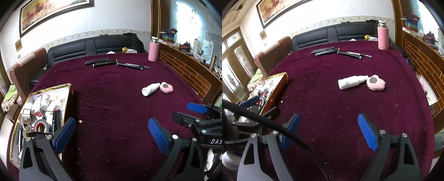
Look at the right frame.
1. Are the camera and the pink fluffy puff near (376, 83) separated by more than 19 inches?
no
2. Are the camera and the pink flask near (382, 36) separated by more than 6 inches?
yes
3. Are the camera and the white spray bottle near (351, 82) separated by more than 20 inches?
no
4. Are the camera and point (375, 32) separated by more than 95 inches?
no
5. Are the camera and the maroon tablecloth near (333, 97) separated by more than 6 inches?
yes
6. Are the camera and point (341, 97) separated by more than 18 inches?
no
